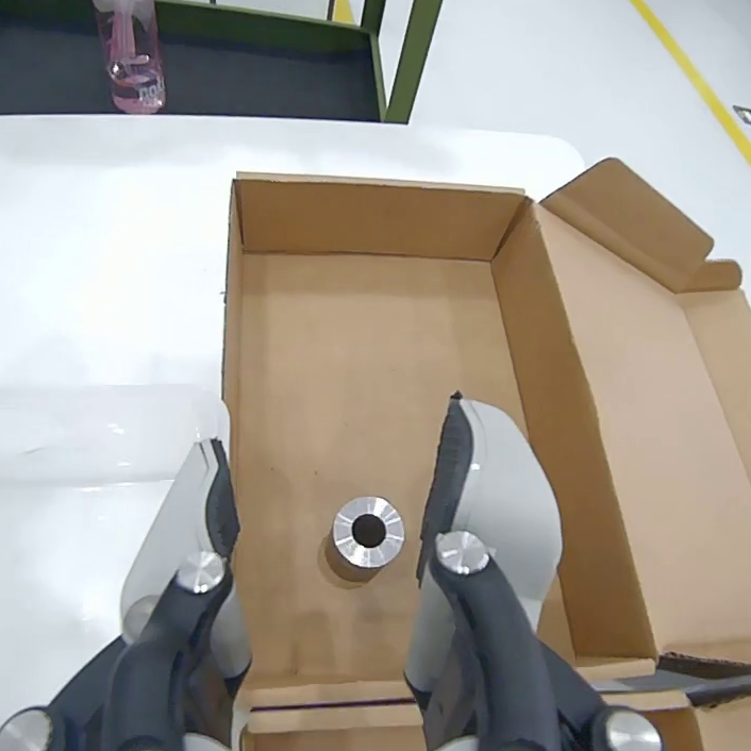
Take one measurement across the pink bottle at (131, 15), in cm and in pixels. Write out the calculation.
Actual span ≈ 7.5 cm
Opposite edges: (97, 21), (155, 11)
Span in the image = sqrt((155 - 97)^2 + (21 - 11)^2) = 59 px
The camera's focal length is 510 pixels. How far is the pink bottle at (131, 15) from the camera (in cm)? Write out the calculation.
Distance from the camera = focal length * actual span / span in the image = 510 * 7.5 / 59 = 64.8 cm
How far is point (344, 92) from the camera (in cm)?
79.2
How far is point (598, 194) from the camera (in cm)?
36.4
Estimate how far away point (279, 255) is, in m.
0.394
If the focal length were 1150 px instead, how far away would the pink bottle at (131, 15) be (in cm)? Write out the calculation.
Distance from the camera = focal length * actual span / span in the image = 1150 * 7.5 / 59 = 146.2 cm
